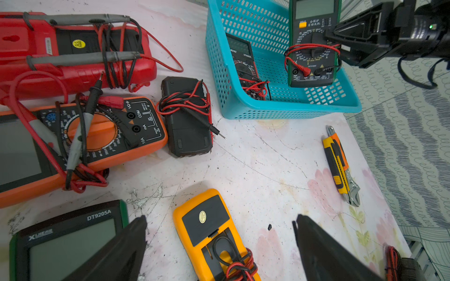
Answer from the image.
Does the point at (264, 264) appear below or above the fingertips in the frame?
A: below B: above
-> A: below
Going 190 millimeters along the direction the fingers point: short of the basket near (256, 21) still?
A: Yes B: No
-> A: Yes
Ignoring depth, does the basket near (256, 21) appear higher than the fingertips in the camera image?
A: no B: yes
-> B: yes
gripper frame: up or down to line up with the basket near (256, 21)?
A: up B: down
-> A: up
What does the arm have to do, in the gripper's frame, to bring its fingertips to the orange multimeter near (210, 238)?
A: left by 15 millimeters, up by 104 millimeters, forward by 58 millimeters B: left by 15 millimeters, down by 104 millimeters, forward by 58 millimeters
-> B: left by 15 millimeters, down by 104 millimeters, forward by 58 millimeters
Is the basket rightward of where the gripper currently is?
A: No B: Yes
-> B: Yes
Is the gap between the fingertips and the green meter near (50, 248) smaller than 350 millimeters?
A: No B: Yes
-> B: Yes
